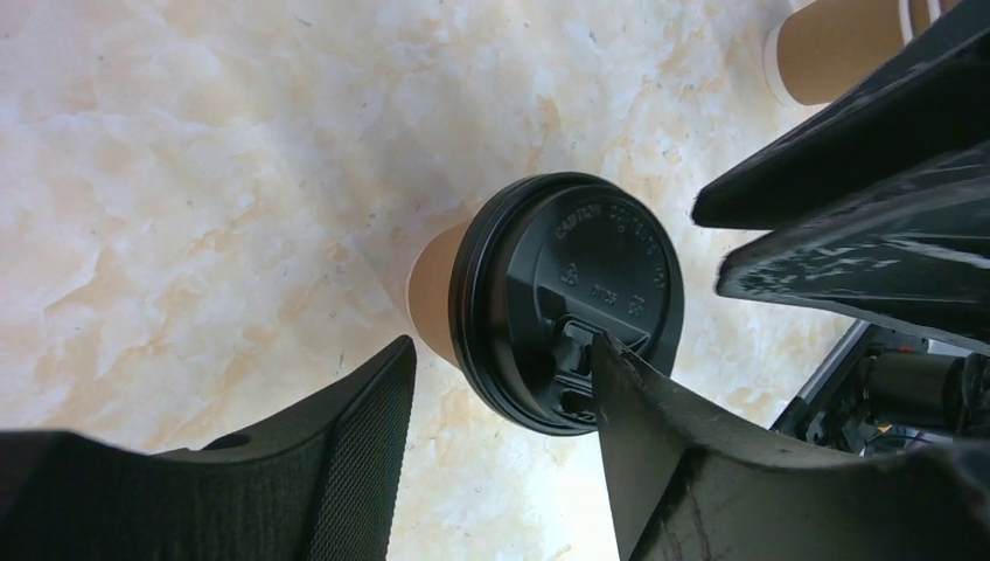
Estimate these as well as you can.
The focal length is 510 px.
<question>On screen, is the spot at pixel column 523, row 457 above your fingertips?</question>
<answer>no</answer>
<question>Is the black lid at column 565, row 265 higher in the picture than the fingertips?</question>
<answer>yes</answer>
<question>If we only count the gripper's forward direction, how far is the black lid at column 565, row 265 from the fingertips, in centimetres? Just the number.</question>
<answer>2</answer>
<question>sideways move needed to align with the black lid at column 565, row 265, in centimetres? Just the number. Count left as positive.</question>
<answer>-2</answer>
